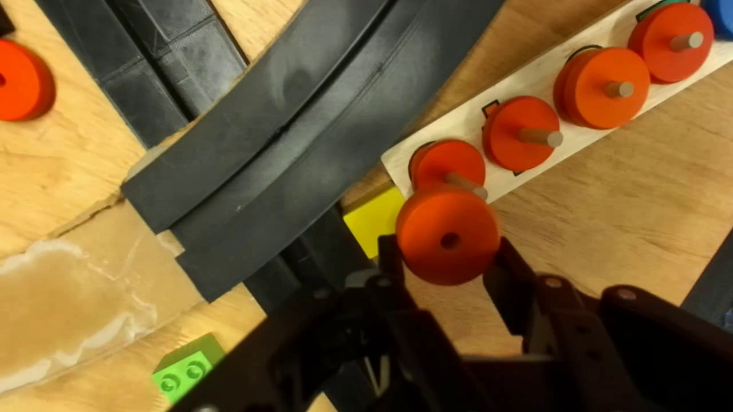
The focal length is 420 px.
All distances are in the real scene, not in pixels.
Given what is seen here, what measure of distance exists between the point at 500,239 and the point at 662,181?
0.150 m

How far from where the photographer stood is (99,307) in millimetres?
209

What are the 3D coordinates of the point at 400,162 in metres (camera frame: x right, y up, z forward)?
(0.017, 0.024, 0.219)

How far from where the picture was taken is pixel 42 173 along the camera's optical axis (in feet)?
0.709

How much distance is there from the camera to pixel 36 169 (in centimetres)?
21.6

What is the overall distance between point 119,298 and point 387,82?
16.7 centimetres

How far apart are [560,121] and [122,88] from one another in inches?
8.48

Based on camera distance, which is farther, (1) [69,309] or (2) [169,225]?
(1) [69,309]

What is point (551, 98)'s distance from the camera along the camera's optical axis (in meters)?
0.214

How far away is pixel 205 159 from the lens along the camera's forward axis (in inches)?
6.98

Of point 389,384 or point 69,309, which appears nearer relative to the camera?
point 389,384

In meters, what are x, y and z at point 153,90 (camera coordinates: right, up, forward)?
(-0.101, 0.055, 0.197)

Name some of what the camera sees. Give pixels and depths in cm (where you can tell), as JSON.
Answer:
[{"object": "end peg", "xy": [467, 184]}, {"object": "orange disc", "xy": [448, 225], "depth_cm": 15.5}, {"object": "pale wooden peg rack", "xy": [460, 129], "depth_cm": 21.4}]

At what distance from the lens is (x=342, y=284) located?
228 millimetres

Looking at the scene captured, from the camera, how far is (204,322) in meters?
0.245

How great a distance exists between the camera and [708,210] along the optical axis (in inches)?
9.88

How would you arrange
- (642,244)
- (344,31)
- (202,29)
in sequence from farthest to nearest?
(642,244) > (202,29) > (344,31)

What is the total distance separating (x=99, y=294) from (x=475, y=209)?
0.185 meters
